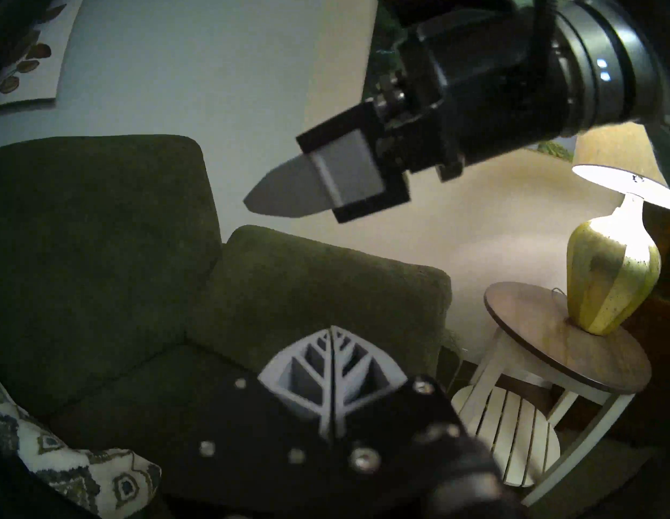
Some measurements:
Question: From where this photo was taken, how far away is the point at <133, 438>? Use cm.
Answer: About 31.0 cm.

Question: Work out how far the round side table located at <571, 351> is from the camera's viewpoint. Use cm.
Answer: Roughly 56.6 cm.

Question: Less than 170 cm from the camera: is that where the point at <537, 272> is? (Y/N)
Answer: Y

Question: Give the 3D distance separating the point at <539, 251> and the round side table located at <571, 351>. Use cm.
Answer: About 70.1 cm, straight-line.

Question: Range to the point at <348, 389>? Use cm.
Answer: 7.7 cm.

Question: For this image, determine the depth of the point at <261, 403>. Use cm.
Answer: The depth is 6.9 cm.

